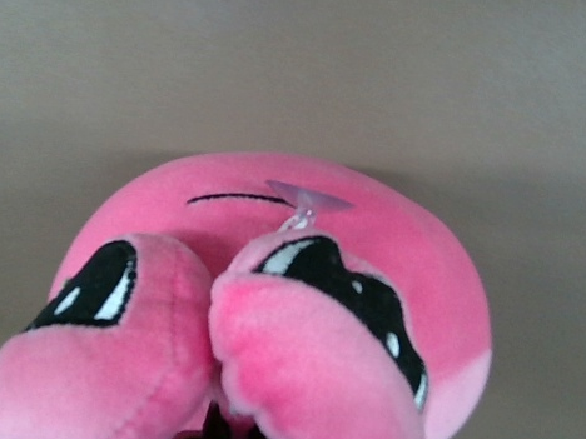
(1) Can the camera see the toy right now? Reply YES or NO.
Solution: YES
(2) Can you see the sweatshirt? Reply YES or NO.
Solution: NO
